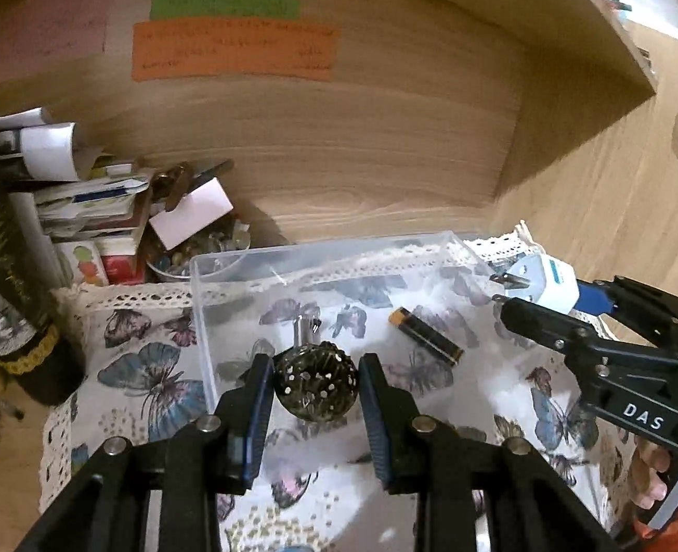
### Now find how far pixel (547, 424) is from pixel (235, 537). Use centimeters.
27.3 centimeters

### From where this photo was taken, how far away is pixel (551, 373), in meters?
0.278 meters

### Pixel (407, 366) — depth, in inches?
10.3 inches

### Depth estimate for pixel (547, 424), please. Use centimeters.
22.8 centimeters

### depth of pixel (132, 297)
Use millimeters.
227 millimeters

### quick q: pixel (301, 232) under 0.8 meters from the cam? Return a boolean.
true

